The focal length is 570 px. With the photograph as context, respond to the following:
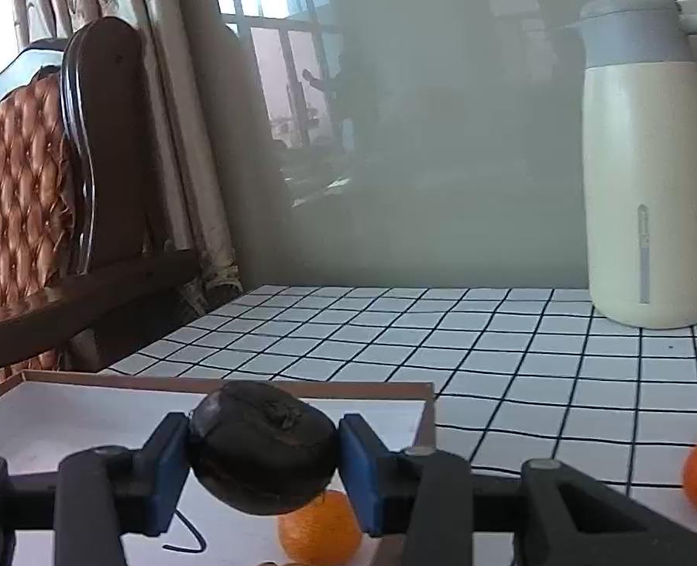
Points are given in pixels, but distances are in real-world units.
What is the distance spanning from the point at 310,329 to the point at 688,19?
463 millimetres

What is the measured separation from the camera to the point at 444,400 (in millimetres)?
400

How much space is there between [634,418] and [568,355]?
11.0 centimetres

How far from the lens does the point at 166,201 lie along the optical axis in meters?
0.770

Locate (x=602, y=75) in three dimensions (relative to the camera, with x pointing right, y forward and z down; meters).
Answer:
(0.215, 0.427, -0.169)

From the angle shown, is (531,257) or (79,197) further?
(79,197)

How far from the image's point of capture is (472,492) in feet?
0.296

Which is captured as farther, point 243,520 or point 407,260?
point 407,260

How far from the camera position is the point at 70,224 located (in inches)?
26.40

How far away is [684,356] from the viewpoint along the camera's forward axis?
389 millimetres

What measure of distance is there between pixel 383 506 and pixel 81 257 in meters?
0.668

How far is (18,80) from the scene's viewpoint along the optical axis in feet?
2.493

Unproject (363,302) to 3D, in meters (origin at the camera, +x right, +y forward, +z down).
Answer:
(0.017, 0.638, 0.021)

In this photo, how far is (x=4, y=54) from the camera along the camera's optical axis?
111.2cm

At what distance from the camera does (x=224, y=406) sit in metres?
0.126

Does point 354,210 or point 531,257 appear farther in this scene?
point 354,210

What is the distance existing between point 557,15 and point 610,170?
0.674 feet

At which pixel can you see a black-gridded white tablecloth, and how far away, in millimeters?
(551, 353), 443 millimeters
